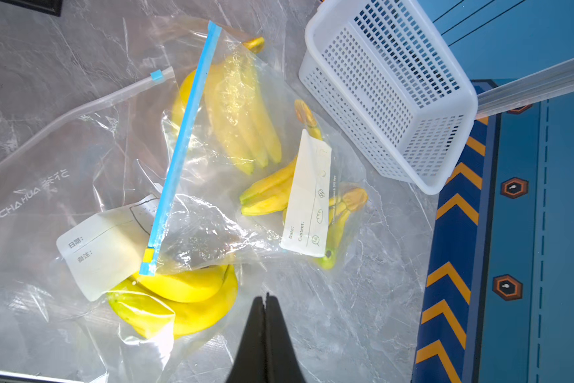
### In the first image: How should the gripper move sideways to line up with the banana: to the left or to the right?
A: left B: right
A

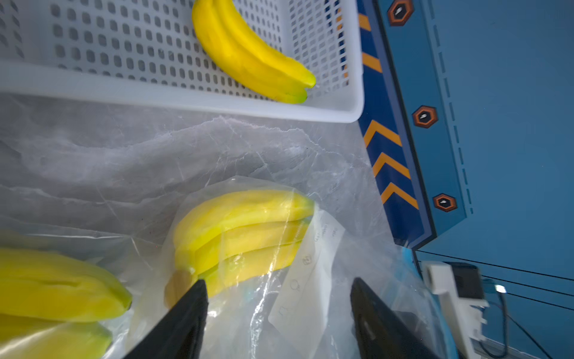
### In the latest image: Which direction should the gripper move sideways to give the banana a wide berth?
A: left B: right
B

